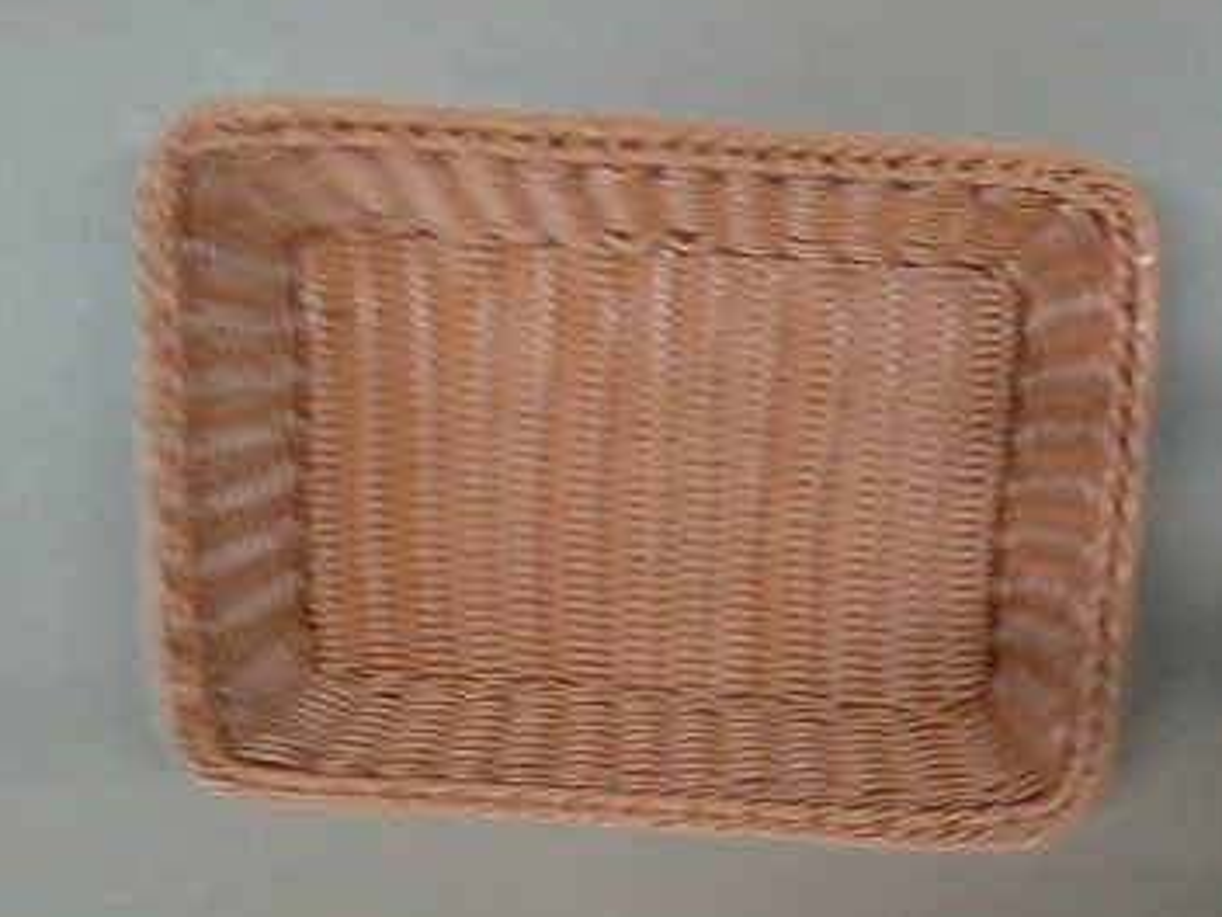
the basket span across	244mm
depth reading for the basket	524mm
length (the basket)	347mm
